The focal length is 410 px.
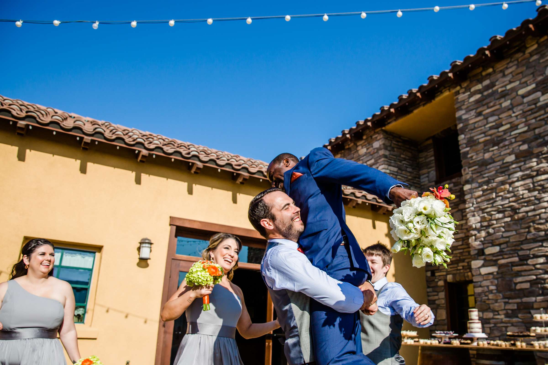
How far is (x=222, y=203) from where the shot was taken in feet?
22.3

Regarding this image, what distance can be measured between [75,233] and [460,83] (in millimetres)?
8193

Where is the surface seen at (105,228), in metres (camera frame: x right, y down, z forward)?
(-2.35, 0.64, 5.65)

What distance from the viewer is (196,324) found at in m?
3.27

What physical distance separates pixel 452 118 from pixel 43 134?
337 inches

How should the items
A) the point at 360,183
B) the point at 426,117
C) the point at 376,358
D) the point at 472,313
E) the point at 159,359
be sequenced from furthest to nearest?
the point at 426,117 → the point at 472,313 → the point at 159,359 → the point at 376,358 → the point at 360,183

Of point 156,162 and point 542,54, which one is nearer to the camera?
point 156,162

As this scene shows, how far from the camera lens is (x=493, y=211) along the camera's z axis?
787 centimetres

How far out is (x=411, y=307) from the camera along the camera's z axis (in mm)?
2762

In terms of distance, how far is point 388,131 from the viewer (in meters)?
10.4

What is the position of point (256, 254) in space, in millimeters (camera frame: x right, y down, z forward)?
(-308, 1248, 7074)

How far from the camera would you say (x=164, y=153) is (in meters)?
6.25

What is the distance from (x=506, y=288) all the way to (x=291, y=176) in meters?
6.91

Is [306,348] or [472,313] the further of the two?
[472,313]

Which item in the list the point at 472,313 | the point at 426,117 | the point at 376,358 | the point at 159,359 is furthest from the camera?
the point at 426,117

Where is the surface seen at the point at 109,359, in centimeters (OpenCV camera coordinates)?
(-212, 229, 524)

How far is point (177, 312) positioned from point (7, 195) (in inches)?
139

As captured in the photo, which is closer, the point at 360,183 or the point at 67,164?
the point at 360,183

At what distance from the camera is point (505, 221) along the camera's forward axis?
7.62 m

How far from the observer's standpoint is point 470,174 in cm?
845

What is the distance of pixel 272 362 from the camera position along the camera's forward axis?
6.64 metres

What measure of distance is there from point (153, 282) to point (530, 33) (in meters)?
8.01

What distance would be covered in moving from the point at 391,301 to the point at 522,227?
5.70 metres
